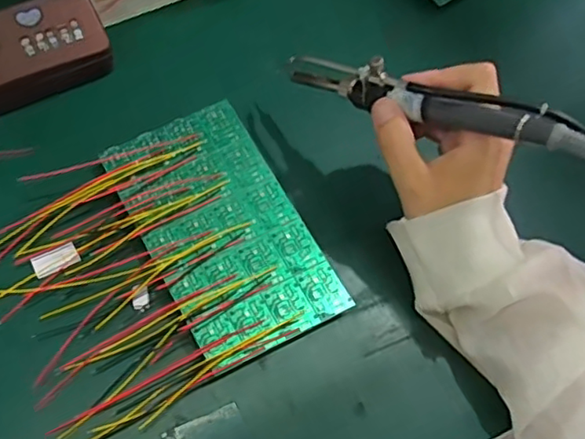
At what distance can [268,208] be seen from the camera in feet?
1.285

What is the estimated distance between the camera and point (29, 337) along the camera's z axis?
0.326 meters

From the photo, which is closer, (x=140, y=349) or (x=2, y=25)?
(x=140, y=349)

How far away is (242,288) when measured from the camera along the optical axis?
0.362 meters

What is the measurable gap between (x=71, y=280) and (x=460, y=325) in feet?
0.825

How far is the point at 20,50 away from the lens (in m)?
0.382

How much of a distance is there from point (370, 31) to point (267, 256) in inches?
8.60

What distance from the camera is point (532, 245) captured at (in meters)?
0.404

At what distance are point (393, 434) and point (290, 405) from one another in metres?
0.065

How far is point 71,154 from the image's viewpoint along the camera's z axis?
1.276ft

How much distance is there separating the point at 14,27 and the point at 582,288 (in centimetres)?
40.4

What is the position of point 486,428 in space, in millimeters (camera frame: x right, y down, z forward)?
(117, 131, 368)

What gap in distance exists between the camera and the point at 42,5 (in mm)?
402

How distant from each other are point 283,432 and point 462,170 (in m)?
0.187

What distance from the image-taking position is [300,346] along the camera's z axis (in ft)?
1.200

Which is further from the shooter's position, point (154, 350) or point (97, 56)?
point (97, 56)

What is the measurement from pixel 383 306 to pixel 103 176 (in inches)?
8.23

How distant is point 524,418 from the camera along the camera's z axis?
0.355m

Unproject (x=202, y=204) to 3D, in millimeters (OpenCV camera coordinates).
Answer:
(-63, -9, 383)

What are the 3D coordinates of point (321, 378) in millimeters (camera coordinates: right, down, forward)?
(17, 102, 361)
